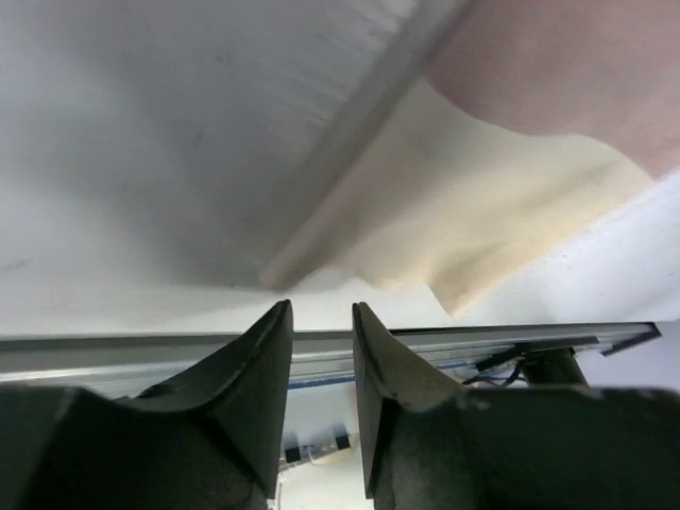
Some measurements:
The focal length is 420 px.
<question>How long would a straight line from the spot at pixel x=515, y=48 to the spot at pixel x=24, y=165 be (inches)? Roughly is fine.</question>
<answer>4</answer>
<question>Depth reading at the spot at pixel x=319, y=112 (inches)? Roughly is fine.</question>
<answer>3</answer>
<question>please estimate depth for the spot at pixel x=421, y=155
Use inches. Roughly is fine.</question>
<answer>4</answer>
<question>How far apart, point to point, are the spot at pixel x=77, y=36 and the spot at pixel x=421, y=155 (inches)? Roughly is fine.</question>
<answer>3</answer>
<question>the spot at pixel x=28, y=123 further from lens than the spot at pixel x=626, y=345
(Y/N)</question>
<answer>N.</answer>
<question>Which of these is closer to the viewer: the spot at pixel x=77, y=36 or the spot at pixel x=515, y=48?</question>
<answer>spot at pixel x=77, y=36</answer>
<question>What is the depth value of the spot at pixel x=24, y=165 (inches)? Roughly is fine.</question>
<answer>3</answer>
